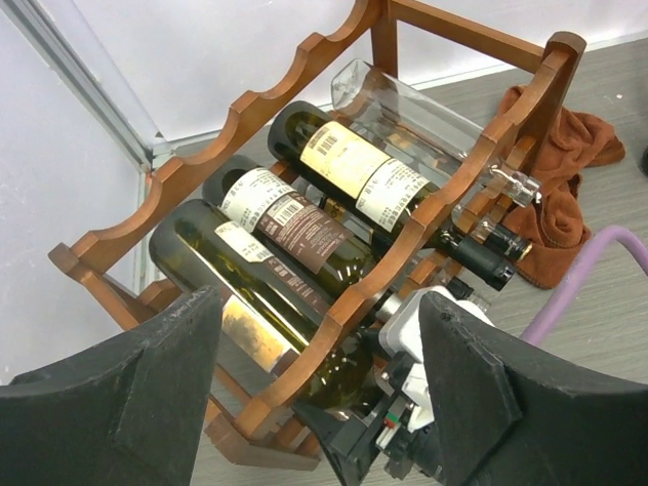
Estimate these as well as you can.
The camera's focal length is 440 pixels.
From the wrist camera view, how far is the wine bottle at (206, 252) from the fingertips? 9.7 inches
How far do I need to slide sideways to line up with the wine rack at (257, 442)? left: 1.7 inches
Find the distance between the wine rack at (257, 442) and the camera. 11.5 inches
